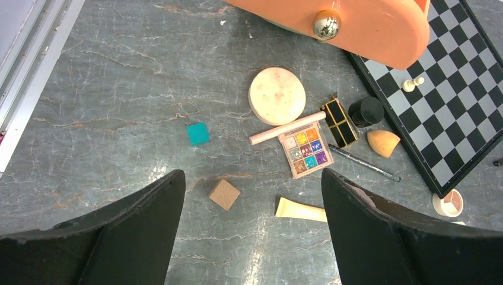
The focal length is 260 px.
### how much further forward from fingertips to the cream tube @ (292, 209)
80 millimeters

### Would you say the white pawn @ (409, 84) is less than 860 millimeters from the gripper's fingertips? (Y/N)
Y

### Sideways distance, fingertips to the cream tube @ (292, 209)?
right by 56 millimeters

